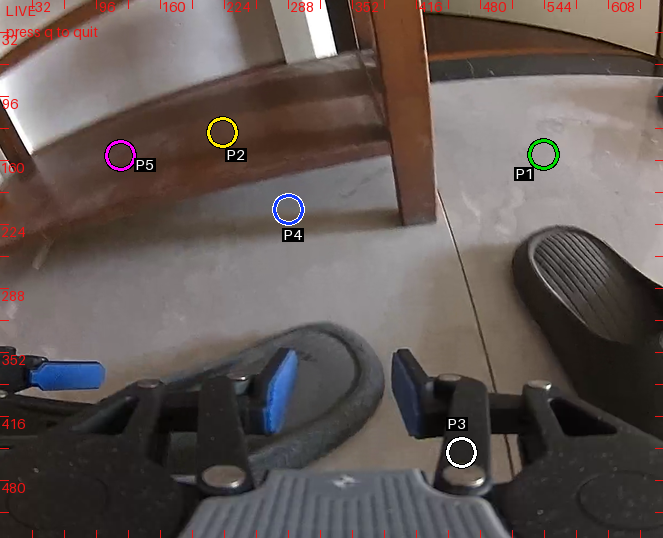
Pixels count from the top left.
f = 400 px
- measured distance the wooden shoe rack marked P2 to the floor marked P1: 14.9 inches
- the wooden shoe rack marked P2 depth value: 16.1 inches
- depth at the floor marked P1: 17.2 inches
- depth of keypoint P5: 17.5 inches
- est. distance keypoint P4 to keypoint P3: 16.2 inches
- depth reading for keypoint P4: 18.0 inches
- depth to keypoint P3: 2.5 inches
